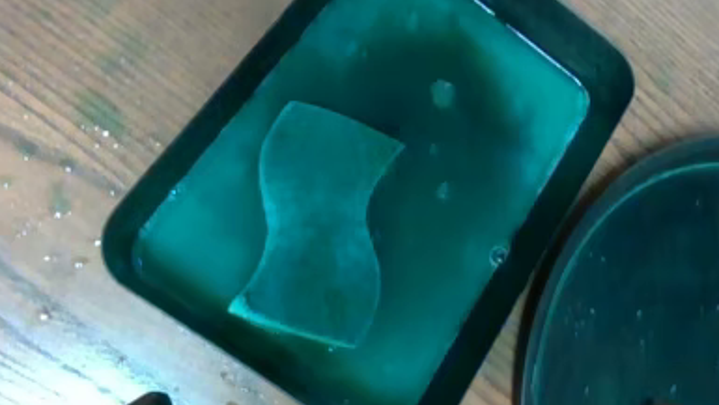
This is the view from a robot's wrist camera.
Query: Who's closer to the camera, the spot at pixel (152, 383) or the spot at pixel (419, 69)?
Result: Should be the spot at pixel (152, 383).
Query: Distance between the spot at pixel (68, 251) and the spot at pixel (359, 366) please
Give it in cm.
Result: ~15.8 cm
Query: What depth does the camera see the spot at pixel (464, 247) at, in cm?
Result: 35.0 cm from the camera.
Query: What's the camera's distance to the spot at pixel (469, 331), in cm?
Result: Maybe 33.7 cm.
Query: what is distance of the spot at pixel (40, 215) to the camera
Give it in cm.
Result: It's roughly 30.9 cm from the lens.
